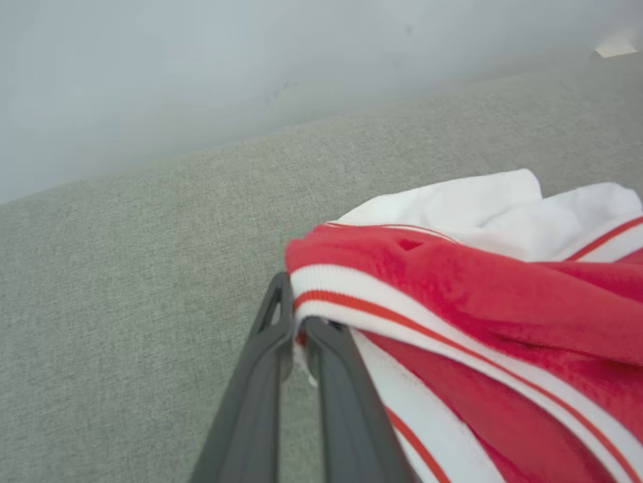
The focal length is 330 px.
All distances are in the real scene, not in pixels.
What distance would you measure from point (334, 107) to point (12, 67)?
0.385 metres

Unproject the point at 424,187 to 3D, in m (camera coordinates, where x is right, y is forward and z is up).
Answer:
(0.051, 0.170, 0.027)

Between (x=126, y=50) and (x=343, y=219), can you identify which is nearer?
(x=343, y=219)

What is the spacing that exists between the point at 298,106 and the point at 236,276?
37.8 cm

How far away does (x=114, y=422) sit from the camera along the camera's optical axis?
0.384 ft

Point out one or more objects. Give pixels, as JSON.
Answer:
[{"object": "garment", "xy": [465, 294]}]

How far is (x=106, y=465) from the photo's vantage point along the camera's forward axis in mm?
110

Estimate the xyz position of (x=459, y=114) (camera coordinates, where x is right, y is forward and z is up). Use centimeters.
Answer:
(8.2, 20.5, 7.6)

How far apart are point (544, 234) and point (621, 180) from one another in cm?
7.5

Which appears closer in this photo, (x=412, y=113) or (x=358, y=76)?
(x=412, y=113)

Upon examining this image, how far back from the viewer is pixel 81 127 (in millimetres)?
385

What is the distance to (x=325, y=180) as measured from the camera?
177mm

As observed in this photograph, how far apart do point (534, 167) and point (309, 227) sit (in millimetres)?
128

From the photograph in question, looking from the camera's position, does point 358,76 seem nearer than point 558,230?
No

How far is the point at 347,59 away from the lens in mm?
430

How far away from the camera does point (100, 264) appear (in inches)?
6.03

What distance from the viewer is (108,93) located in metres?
0.363

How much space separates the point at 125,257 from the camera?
0.508ft
